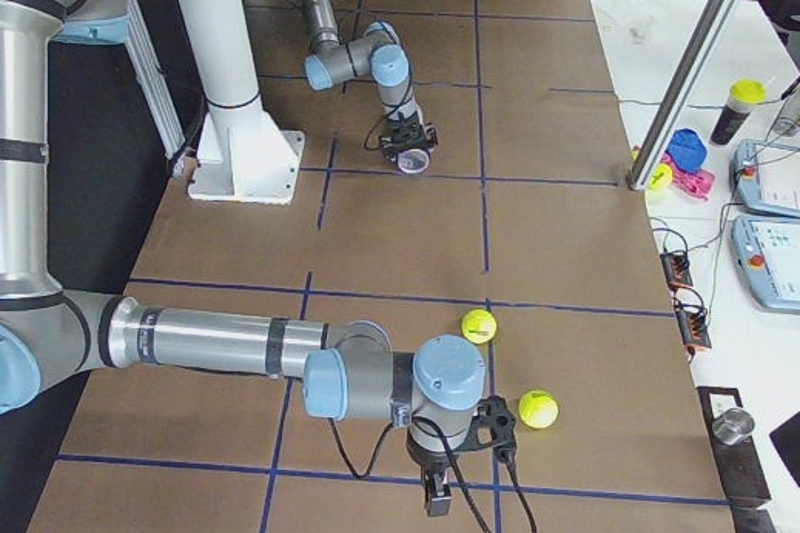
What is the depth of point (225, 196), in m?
1.411
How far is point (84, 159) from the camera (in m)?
1.200
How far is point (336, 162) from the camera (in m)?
1.499
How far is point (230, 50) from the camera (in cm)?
117.0
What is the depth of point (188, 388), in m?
1.119
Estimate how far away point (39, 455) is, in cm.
114.3
